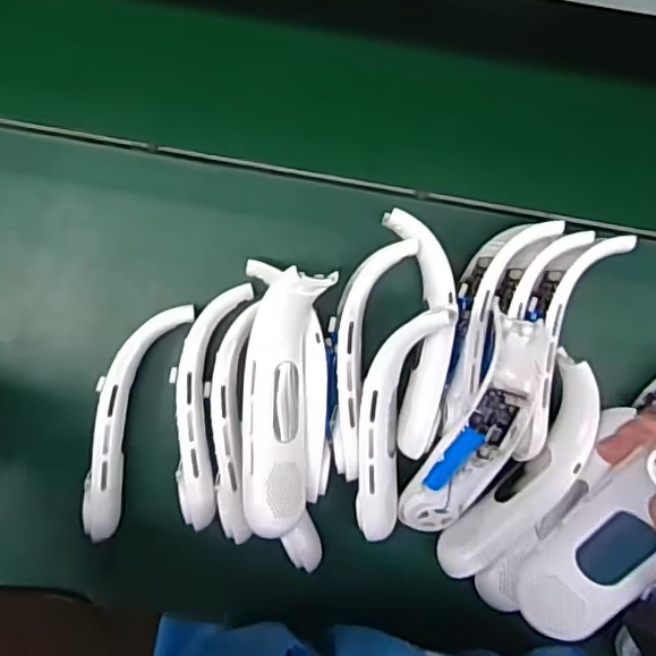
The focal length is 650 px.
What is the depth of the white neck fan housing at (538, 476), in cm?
51.2
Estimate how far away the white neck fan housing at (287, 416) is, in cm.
49.4
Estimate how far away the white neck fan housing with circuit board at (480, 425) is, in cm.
50.3
